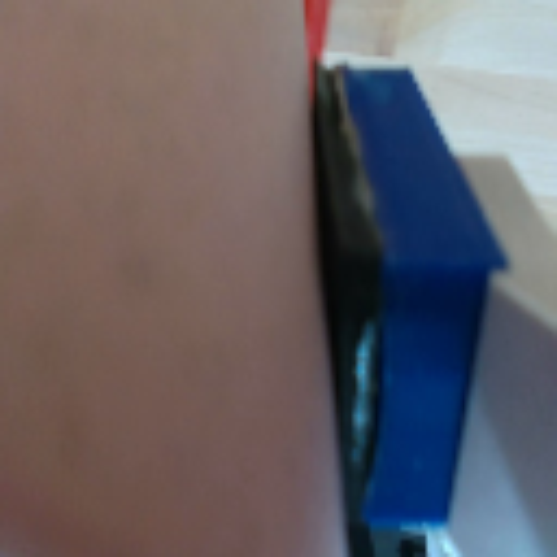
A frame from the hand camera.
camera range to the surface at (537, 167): 41.5 cm
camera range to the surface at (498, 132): 40.0 cm
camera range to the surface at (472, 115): 39.3 cm
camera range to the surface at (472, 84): 38.2 cm
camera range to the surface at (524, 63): 37.4 cm
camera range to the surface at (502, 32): 36.3 cm
